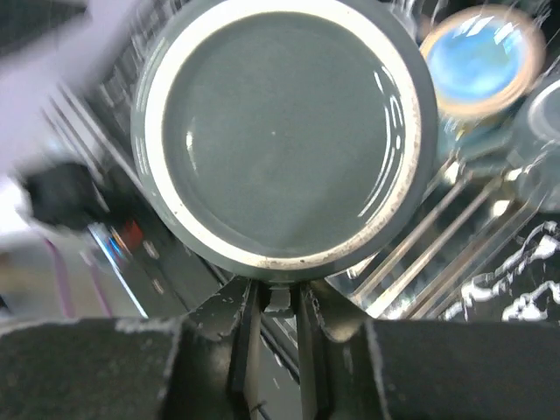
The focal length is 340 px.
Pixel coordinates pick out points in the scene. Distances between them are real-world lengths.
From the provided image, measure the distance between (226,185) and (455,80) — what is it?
23.5 centimetres

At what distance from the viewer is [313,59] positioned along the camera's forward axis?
0.275ft

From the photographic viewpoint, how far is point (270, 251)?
94 millimetres

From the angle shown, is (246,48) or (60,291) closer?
(246,48)

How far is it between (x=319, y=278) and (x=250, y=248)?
0.070ft

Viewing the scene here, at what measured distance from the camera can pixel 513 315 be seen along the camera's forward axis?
316 mm

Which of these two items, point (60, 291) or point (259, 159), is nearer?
point (259, 159)

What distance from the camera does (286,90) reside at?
8.6cm

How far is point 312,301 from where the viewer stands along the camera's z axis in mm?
89

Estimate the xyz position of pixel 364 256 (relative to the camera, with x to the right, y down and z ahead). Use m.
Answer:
(0.022, 0.012, 0.093)

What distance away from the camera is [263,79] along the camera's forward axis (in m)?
0.09

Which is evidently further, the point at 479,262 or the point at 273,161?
the point at 479,262

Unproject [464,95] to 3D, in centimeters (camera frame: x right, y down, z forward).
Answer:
(13.3, -8.7, 24.9)

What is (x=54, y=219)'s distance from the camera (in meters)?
0.41

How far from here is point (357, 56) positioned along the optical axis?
8.3 cm

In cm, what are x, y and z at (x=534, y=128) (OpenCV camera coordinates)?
(16.8, -5.7, 22.8)

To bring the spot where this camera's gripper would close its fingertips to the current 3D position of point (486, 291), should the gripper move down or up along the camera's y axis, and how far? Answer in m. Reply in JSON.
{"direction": "down", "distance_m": 0.056}

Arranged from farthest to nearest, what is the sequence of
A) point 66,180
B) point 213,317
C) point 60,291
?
point 60,291
point 66,180
point 213,317

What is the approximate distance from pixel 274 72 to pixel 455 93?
218 mm

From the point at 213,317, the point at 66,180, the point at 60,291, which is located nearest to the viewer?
the point at 213,317

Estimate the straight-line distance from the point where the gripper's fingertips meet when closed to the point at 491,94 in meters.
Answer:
0.20

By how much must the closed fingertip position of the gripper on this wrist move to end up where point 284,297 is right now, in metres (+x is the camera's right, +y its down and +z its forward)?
(0.002, 0.008, -0.035)

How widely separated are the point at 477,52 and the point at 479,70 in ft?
0.05

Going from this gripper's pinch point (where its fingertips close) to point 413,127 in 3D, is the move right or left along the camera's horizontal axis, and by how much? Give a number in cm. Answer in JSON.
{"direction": "right", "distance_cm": 3.4}

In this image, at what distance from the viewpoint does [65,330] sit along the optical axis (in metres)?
0.03

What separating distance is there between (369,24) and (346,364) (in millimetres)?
76

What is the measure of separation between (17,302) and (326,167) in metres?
0.73
